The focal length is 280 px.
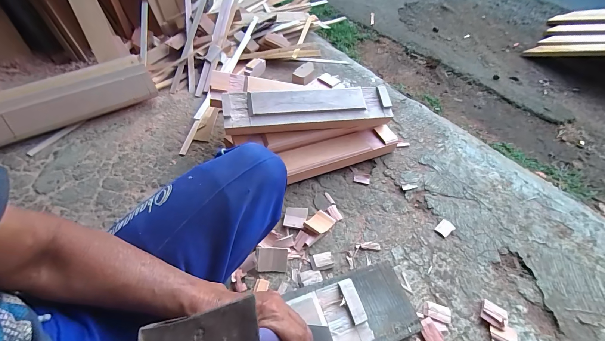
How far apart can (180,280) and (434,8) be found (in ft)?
8.387

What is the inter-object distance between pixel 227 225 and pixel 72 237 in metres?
0.178

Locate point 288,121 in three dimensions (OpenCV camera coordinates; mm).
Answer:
(-37, -134, 772)

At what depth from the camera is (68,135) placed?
34.99 inches

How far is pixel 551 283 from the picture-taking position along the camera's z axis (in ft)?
2.238

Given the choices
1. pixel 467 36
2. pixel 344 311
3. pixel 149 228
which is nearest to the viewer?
pixel 149 228

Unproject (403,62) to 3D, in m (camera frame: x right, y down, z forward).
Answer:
(0.543, -0.577, 1.510)

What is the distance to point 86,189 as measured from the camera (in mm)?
786

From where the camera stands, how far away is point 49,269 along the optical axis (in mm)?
309

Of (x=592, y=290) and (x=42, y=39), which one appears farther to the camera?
(x=42, y=39)

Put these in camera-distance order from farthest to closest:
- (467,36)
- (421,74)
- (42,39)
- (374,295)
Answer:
(467,36) → (421,74) → (42,39) → (374,295)

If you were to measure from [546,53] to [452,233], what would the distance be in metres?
1.681

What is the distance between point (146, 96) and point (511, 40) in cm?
222.9

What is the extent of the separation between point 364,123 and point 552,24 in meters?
2.247

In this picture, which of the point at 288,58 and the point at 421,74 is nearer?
the point at 288,58

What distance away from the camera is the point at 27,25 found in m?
1.049

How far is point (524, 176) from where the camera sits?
90.6 cm

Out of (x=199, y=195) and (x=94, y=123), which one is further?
(x=94, y=123)

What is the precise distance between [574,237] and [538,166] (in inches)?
15.35

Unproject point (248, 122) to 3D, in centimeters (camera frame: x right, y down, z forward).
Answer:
(-14.5, -13.0, 75.6)

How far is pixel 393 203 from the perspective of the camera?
818 millimetres

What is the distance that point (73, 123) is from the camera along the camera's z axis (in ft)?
2.996

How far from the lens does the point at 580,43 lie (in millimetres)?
1650
